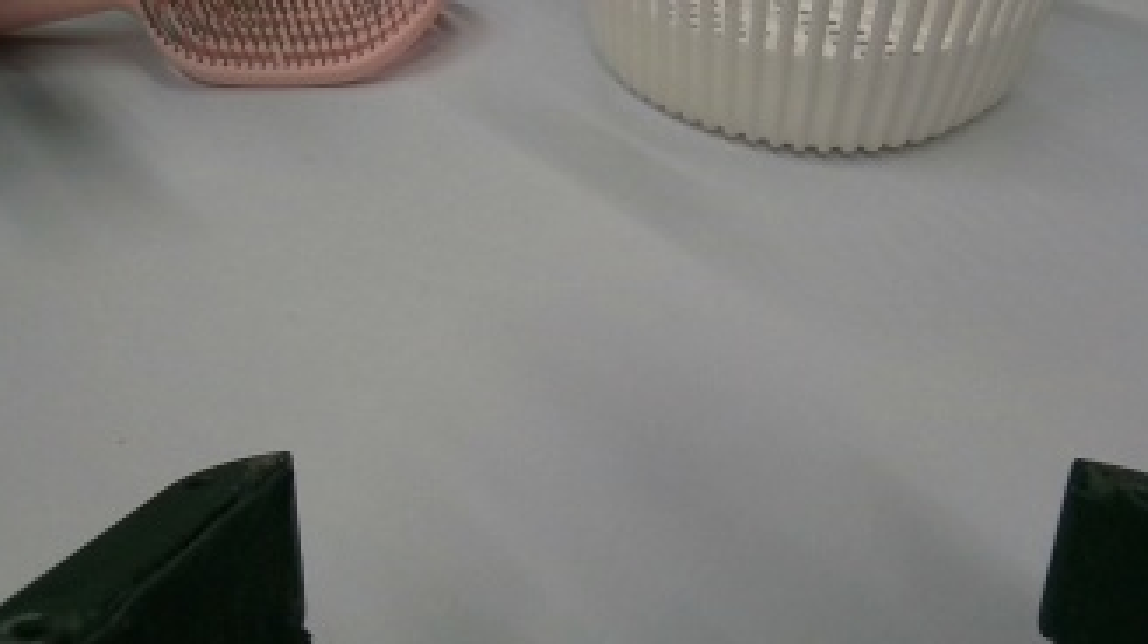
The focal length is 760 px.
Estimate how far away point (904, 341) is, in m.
0.181
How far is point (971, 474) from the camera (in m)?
0.157
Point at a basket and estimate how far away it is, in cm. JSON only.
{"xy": [803, 75], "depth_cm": 20.8}
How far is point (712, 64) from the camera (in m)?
0.218
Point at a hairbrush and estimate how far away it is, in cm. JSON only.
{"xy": [236, 43], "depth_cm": 28.3}
